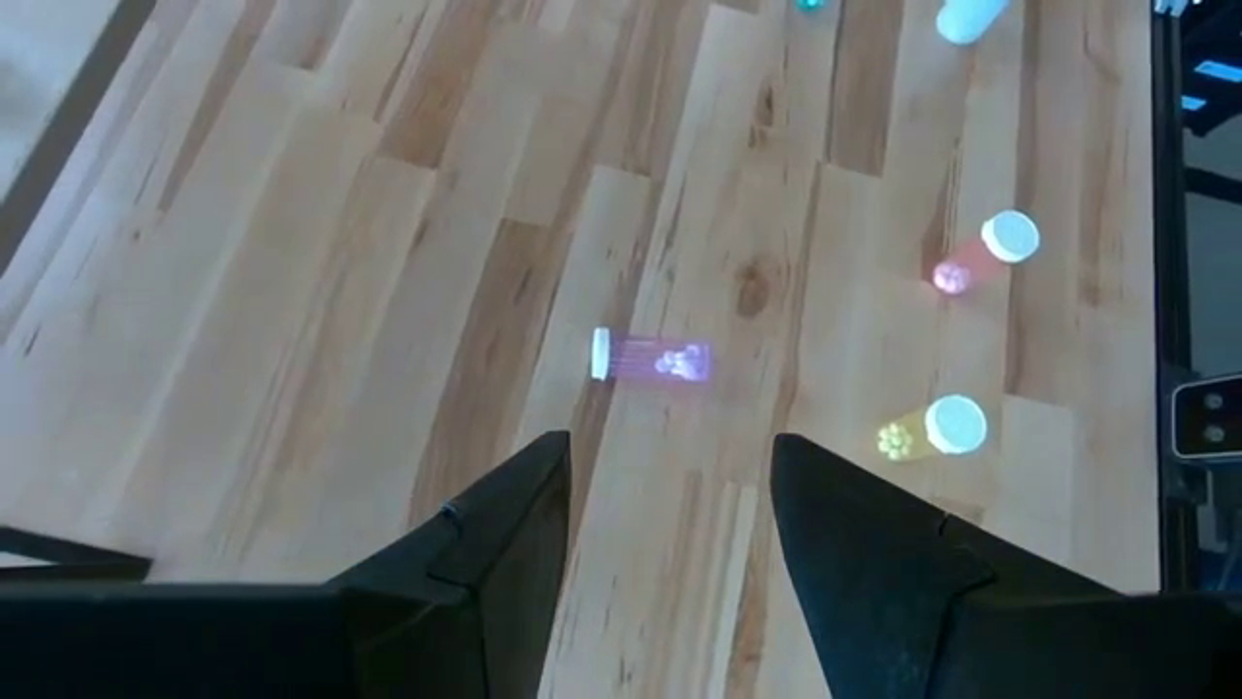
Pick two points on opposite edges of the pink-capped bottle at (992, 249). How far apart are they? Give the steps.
Physical size ≈ 6.4 cm
Edges: (937, 286), (1032, 223)
Apparent size = sqrt((1032 - 937)^2 + (286 - 223)^2) = 114 px
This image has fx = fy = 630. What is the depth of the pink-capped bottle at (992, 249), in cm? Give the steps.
Depth = focal length * physical size / apparent size = 630 * 6.4 / 114 = 35.4 cm
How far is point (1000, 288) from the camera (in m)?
0.383
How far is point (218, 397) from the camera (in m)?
0.324
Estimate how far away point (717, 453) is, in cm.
33.9
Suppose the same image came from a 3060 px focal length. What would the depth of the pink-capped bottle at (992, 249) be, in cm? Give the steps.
Depth = focal length * physical size / apparent size = 3060 * 6.4 / 114 = 171.8 cm
